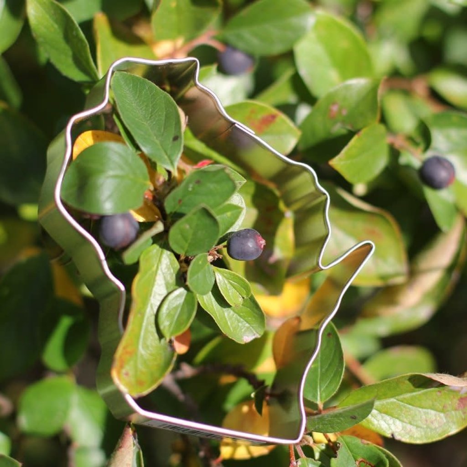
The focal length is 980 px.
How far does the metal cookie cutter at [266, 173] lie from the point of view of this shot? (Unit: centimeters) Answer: 23.9 cm
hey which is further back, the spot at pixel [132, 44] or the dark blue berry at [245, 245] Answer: the spot at pixel [132, 44]
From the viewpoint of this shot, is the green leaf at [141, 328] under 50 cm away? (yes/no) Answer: yes
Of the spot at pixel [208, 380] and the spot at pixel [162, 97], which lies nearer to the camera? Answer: the spot at pixel [162, 97]
